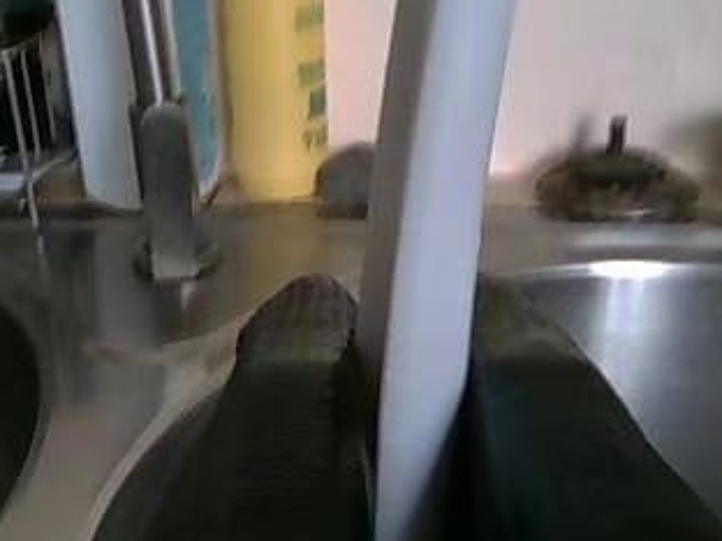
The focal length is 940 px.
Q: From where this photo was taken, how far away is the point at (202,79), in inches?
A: 17.0 inches
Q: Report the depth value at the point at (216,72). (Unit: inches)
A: 17.6 inches
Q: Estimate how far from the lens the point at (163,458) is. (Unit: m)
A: 0.294 meters
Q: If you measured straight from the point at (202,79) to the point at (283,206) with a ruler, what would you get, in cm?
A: 7.4 centimeters
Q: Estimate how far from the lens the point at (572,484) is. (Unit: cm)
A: 6.2 centimeters
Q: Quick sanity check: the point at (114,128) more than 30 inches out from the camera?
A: nope
